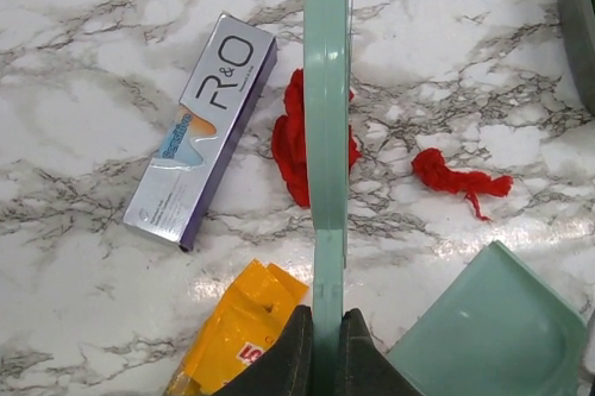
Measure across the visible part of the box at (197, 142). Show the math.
Actual span ≈ 18.5 cm
Edge pixels: (155, 236), (250, 26)
Span in the image = √((250 - 155)² + (236 - 26)²) = 230 px
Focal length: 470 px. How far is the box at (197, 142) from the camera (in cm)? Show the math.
Depth = focal length × actual span / span in the image = 470 × 18.5 / 230 = 37.8 cm
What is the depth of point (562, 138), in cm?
42.7
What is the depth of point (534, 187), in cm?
42.0
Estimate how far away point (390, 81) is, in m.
0.420
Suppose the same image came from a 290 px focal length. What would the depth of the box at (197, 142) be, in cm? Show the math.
Depth = focal length × actual span / span in the image = 290 × 18.5 / 230 = 23.3 cm
